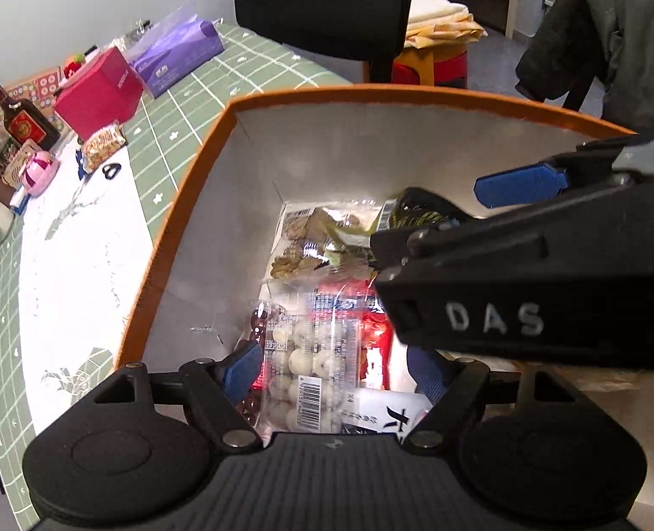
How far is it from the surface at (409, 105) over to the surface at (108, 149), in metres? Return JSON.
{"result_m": 0.433}
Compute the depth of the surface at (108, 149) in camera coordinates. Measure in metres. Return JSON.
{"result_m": 0.366}
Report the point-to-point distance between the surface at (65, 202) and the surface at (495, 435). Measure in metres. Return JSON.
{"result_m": 0.564}
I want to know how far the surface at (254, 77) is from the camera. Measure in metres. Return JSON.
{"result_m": 0.367}
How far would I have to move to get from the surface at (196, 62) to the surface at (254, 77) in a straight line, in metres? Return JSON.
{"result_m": 0.157}
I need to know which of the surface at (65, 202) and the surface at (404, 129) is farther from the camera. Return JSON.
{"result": "surface at (65, 202)"}
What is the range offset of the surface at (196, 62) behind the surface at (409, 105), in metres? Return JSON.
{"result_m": 0.274}
